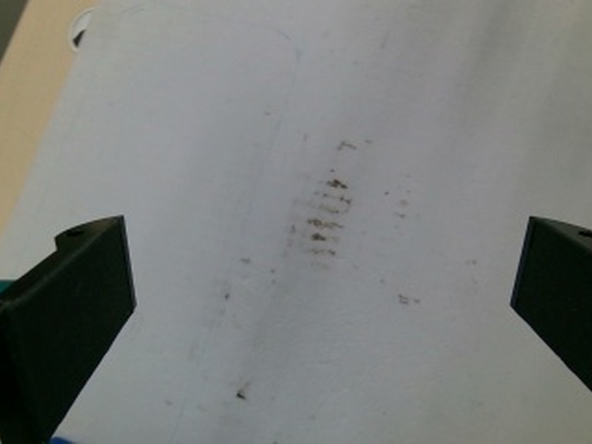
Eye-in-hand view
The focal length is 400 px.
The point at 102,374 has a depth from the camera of 0.313 m.
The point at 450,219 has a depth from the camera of 0.310 m.
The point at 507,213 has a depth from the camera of 0.307 m.
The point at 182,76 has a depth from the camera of 0.346 m.
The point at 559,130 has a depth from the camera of 0.313 m.
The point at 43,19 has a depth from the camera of 0.381 m.
